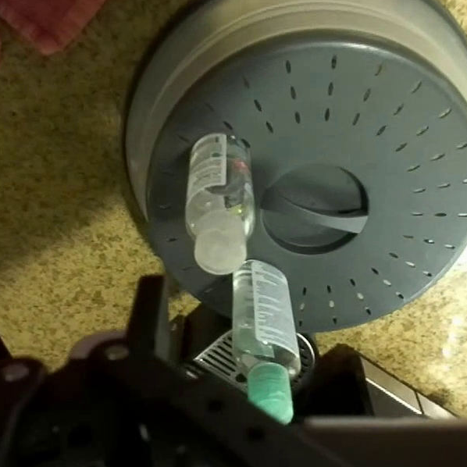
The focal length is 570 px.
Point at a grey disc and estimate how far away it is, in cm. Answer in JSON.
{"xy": [357, 122], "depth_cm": 32.3}
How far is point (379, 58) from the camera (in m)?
0.303
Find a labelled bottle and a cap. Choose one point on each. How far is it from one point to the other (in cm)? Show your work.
Labelled bottle: at (221, 191), depth ~ 27.2 cm
Cap: at (221, 238), depth ~ 25.5 cm
Offset in the image plane ~ 2.2 cm
Depth offset = 27.2 - 25.5 = 1.7 cm
Straight-line distance = sqrt(offset in the image plane**2 + depth offset**2) = sqrt(2.2**2 + 1.7**2) = 2.8 cm
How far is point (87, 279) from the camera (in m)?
0.493
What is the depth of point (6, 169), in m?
0.435
